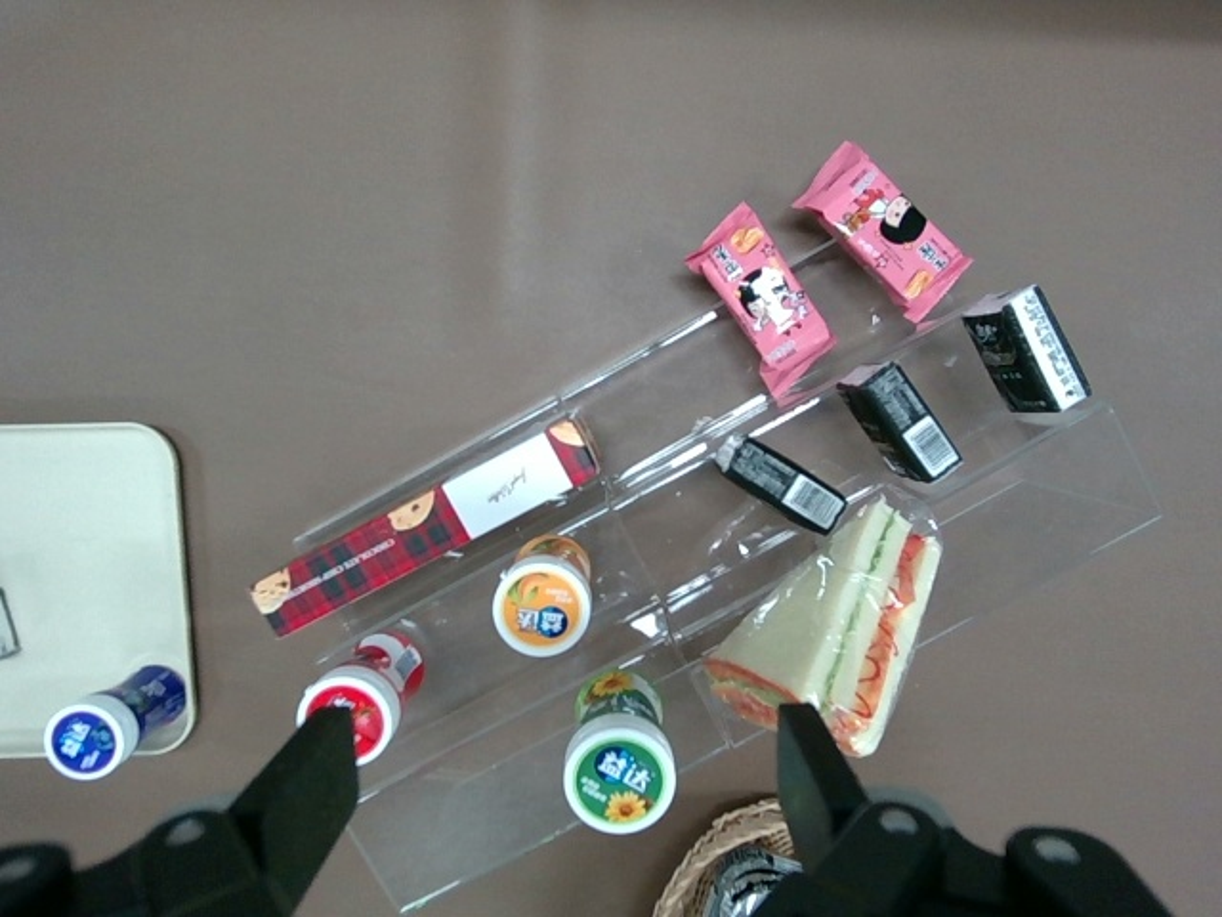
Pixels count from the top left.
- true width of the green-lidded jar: 2.1 inches.
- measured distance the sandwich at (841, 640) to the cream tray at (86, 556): 22.7 inches.
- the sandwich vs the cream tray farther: The cream tray.
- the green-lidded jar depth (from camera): 14.0 inches.
